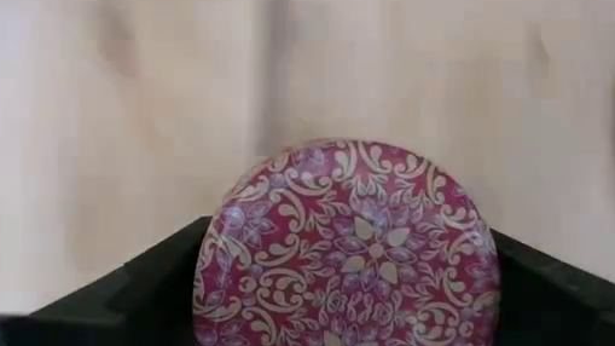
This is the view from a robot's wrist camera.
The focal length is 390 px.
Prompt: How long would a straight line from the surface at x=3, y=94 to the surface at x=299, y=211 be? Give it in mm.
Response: 126 mm

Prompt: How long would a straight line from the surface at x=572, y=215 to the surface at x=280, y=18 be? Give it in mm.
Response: 129 mm

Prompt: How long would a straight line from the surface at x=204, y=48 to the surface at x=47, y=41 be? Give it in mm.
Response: 56 mm

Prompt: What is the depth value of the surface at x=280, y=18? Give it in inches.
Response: 5.4 in

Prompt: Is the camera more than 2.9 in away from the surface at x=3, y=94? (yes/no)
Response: Yes

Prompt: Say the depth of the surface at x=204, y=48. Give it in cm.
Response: 13.7 cm

